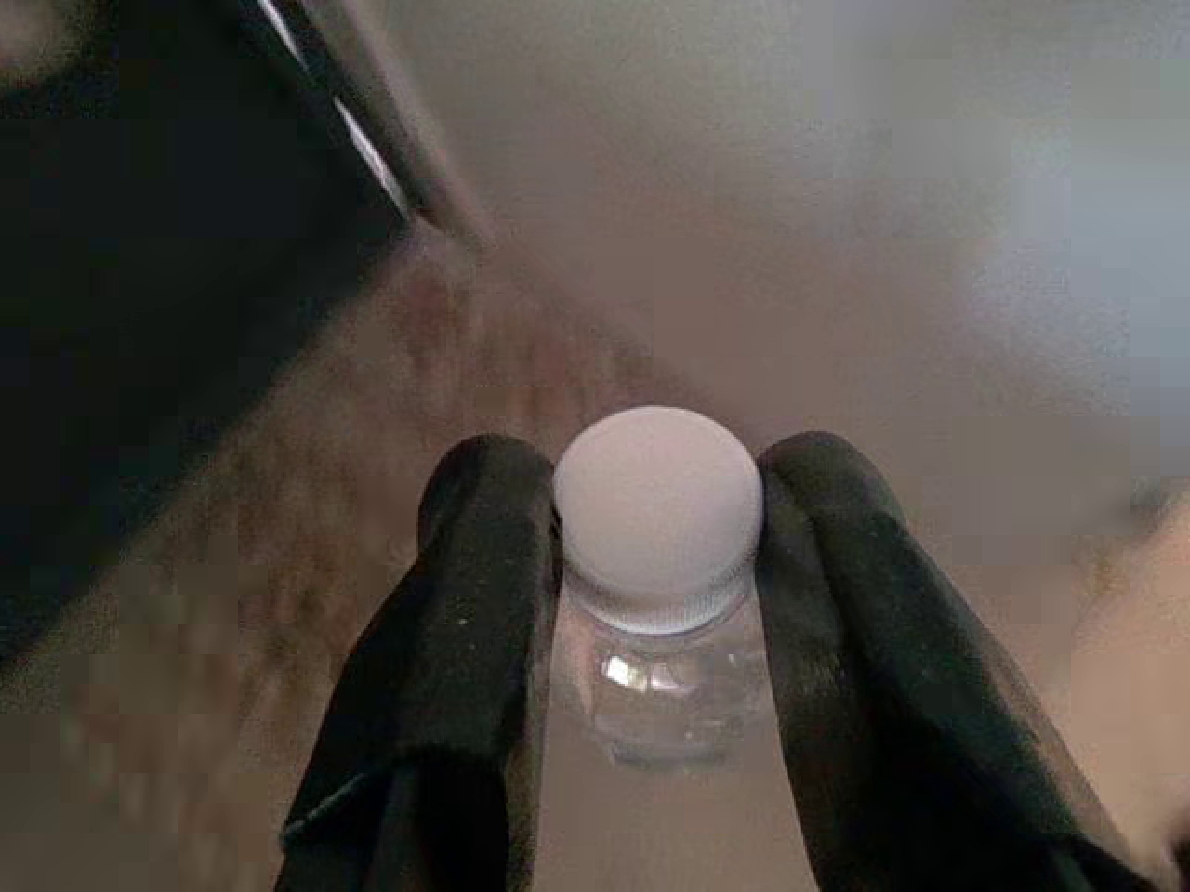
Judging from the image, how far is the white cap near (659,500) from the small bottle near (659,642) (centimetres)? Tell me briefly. ~2 cm
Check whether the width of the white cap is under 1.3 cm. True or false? False.
